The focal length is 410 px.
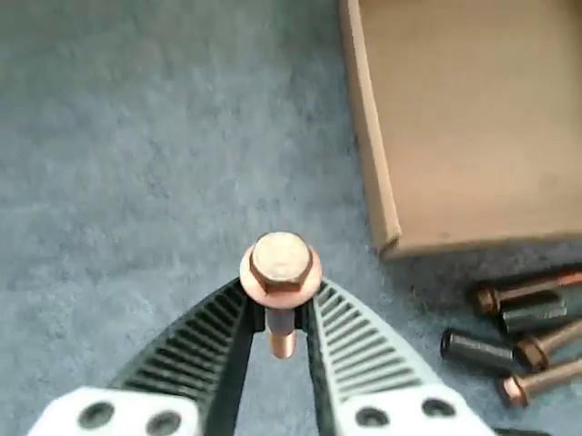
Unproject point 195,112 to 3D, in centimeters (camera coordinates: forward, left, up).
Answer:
(29.6, 6.9, 7.6)

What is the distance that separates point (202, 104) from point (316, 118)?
0.274ft

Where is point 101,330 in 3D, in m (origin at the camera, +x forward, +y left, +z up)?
(0.272, 0.125, -0.074)

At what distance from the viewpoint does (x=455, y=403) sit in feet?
0.244

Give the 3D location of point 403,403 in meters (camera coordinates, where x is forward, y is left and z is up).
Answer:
(0.074, -0.020, -0.033)

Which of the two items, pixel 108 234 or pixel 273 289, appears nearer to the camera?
pixel 273 289

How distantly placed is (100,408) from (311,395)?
197 mm

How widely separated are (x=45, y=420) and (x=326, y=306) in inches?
2.48

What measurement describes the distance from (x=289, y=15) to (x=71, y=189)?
7.91 inches

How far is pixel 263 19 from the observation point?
30.1 centimetres

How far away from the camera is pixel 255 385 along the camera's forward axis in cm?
25.5

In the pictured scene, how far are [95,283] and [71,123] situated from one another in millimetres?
122

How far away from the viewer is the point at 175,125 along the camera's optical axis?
0.295m

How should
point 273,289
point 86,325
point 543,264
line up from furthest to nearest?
point 86,325
point 543,264
point 273,289

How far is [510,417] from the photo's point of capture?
23.6cm

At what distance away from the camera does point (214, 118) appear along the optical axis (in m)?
0.293

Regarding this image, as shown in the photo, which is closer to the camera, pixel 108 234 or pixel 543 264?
pixel 543 264

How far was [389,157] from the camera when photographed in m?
0.261

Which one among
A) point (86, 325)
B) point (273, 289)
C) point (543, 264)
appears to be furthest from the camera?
point (86, 325)

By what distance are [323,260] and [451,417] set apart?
19.3 centimetres

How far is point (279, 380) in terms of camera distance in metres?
0.254

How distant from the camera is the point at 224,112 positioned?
0.293 meters
